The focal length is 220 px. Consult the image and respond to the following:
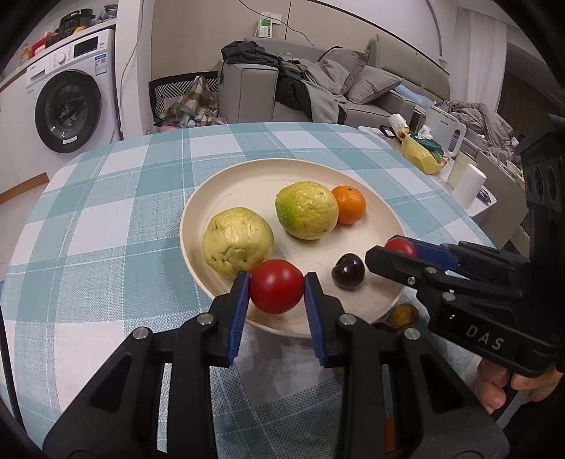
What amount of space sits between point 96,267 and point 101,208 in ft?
0.278

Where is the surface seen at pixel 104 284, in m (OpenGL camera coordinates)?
(-0.139, -0.052, -0.129)

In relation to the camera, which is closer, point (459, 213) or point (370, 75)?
point (459, 213)

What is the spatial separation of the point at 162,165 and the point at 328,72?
129.6 cm

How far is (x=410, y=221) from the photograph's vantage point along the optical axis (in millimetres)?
238

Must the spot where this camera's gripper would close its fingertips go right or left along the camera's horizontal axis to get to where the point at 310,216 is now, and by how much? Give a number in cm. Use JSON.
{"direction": "right", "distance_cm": 2.6}

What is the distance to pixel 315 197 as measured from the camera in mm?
161

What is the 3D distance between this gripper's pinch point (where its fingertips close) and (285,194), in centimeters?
6.8

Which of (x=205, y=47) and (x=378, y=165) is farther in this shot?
(x=205, y=47)

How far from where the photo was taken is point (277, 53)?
4.108ft

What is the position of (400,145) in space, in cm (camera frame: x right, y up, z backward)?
(50.1, 30.2, -73.3)

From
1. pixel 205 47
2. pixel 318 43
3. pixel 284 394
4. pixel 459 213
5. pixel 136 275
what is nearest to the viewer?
pixel 284 394

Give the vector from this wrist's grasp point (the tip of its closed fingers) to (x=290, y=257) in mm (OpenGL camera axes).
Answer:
(12, 4, -43)

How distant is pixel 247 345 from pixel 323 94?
3.944 feet

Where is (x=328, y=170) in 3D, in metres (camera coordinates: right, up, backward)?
(0.061, 0.058, -0.243)

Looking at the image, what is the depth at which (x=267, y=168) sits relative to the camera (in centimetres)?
23.9

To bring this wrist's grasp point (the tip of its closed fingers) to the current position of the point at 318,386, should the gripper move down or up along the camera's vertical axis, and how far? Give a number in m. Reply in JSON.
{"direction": "down", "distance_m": 0.069}

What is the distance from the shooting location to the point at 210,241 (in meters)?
0.127

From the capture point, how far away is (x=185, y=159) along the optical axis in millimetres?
275

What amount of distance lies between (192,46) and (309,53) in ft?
2.917

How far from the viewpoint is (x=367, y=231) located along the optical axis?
8.19 inches

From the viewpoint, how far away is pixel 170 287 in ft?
0.467

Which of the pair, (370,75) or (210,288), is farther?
(370,75)

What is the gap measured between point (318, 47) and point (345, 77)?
1.646 ft

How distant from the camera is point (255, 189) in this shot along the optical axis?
0.228 m

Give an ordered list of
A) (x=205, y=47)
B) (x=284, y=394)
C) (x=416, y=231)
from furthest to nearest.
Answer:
(x=205, y=47), (x=416, y=231), (x=284, y=394)

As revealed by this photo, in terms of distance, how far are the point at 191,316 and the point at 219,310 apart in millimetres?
61
